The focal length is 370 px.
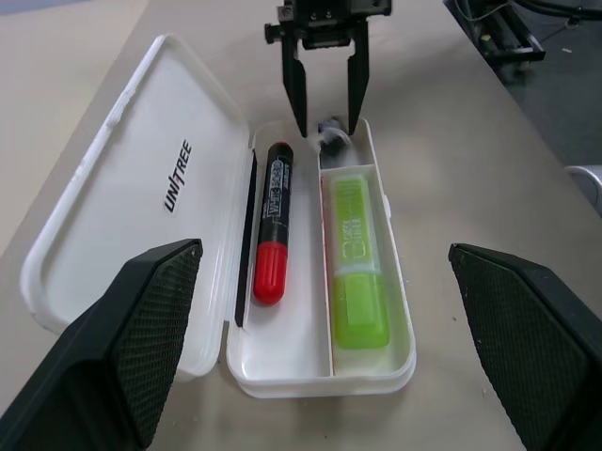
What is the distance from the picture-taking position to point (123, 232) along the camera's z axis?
0.14 metres

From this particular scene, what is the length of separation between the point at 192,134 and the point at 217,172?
1.01 inches

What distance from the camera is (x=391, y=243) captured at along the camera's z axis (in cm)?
20.1

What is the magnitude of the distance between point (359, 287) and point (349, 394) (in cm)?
4.8

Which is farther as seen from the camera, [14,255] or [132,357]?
[14,255]

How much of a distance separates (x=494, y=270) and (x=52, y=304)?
0.12m

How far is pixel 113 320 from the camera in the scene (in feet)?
0.20

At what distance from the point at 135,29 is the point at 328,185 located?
1.419ft

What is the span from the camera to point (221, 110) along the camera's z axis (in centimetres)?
24.6

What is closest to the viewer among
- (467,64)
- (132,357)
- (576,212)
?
(132,357)

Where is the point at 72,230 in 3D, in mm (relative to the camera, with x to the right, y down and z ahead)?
(-77, 1, 124)

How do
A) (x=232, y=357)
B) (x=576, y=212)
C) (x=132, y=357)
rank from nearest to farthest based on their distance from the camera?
(x=132, y=357) < (x=232, y=357) < (x=576, y=212)

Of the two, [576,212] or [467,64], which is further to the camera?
[467,64]

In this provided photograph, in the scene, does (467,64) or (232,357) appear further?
(467,64)

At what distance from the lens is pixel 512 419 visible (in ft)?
0.24

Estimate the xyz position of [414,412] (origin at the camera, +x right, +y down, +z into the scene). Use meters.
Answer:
(0.050, 0.081, 0.160)

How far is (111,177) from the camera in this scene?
0.15m

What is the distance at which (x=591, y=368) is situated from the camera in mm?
56

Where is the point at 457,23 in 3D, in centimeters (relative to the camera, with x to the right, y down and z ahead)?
(16.1, -20.9, 37.5)

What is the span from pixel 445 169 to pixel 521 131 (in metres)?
0.07

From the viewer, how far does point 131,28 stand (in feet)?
1.64

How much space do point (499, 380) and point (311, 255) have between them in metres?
0.14

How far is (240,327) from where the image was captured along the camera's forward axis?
181 millimetres
